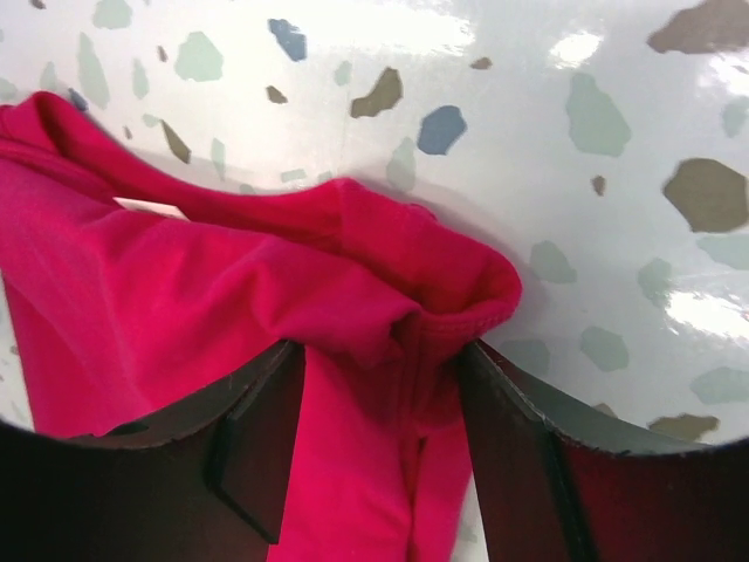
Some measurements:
Is the gripper's aim off the red cloth at (136, 307) by no more than 40 mm?
No

My fingers vs the white label at (162, 210): how far apart, left to right, in mm? Leave out the unit. Positive means right.
-79

how far ahead along the gripper direction is the white label at (162, 210)
(in mm) Leave out the unit.
46

